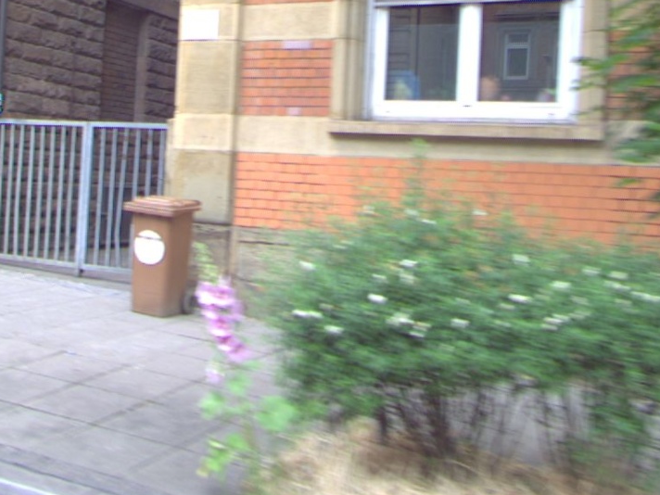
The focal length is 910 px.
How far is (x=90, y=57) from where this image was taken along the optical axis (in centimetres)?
1113

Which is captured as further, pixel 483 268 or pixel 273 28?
pixel 273 28

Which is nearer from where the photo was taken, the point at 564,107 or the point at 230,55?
the point at 564,107

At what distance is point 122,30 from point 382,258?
912 centimetres

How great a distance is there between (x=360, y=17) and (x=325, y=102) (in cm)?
72

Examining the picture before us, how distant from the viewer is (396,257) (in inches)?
160

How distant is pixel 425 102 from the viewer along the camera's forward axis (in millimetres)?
7418

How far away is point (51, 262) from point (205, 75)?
3.44 m

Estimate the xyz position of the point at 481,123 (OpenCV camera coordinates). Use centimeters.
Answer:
(116, -94, 721)

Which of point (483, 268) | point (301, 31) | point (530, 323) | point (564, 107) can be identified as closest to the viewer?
point (530, 323)

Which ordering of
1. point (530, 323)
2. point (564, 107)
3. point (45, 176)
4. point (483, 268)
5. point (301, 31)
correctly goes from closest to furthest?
point (530, 323) < point (483, 268) < point (564, 107) < point (301, 31) < point (45, 176)

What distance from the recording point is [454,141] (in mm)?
7066

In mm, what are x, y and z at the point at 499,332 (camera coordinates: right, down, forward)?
(626, 302, 3580)

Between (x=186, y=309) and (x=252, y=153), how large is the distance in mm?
1384

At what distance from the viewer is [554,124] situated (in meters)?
7.03

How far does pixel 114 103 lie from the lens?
469 inches

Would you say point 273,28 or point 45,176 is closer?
point 273,28

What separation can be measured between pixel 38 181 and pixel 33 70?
1.24 metres

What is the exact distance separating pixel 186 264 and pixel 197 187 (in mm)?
751

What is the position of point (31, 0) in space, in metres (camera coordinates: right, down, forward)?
(-3.42, -2.71, 10.00)

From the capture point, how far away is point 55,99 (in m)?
10.6

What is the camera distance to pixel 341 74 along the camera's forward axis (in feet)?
24.2

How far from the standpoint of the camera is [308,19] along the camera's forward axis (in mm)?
7473
